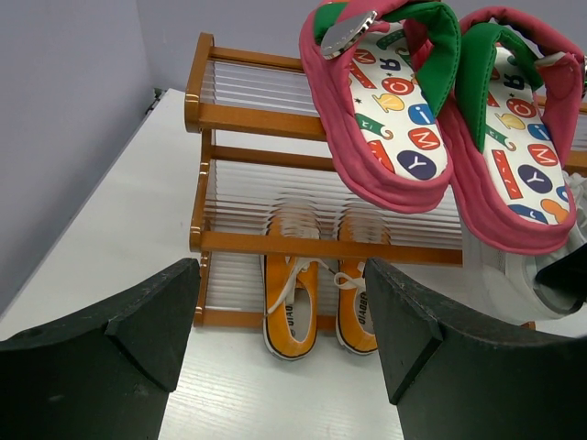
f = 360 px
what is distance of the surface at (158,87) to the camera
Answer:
From where the picture was taken, the surface at (158,87) is about 73.4 centimeters away.
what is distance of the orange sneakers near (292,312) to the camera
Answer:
From where the picture was taken, the orange sneakers near (292,312) is about 44.6 centimeters away.
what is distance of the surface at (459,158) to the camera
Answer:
From where the picture was taken, the surface at (459,158) is about 27.9 centimeters away.
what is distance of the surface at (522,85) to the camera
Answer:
From where the picture was taken, the surface at (522,85) is about 32.2 centimeters away.
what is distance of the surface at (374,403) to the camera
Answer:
From where the picture was taken, the surface at (374,403) is about 46.4 centimeters away.
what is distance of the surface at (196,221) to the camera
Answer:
From where the picture was taken, the surface at (196,221) is about 36.9 centimeters away.
